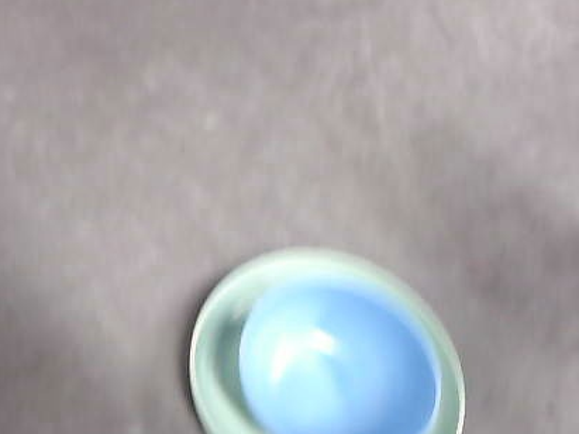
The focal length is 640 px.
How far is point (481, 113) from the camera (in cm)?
65.9
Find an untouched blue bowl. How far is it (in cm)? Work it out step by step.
Position in the image: (338, 365)
Edges: (240, 354), (439, 384)
Size in pixels = √((439 − 240)² + (384 − 354)²) = 201 px
True size ≈ 13.7 cm
Depth = focal length × true size / size in pixels = 640 × 13.7 / 201 = 43.6 cm
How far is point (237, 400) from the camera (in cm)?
45.5
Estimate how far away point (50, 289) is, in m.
0.479
